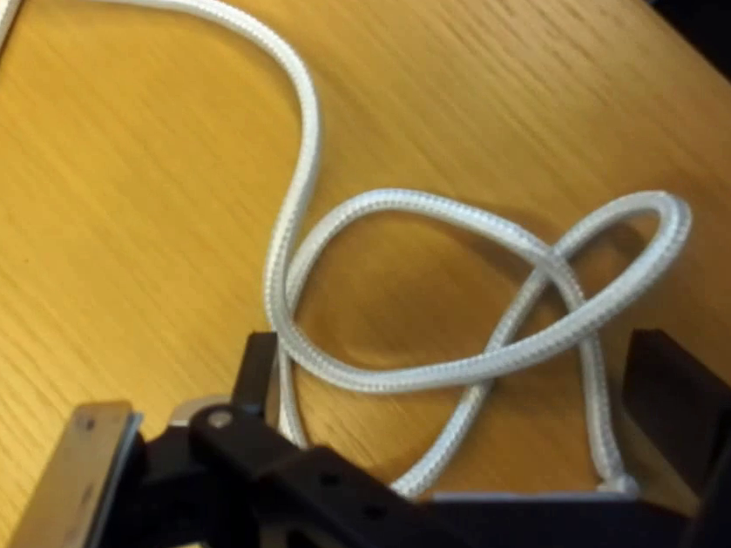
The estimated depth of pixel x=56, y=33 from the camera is 205 millimetres.
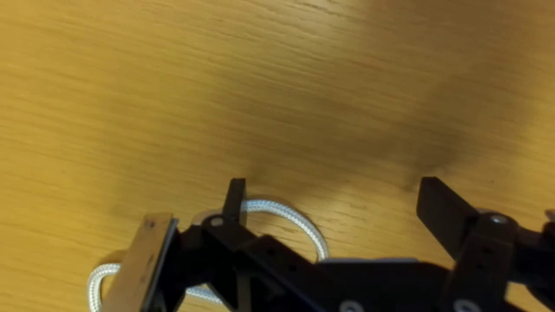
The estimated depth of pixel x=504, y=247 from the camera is 92 millimetres.
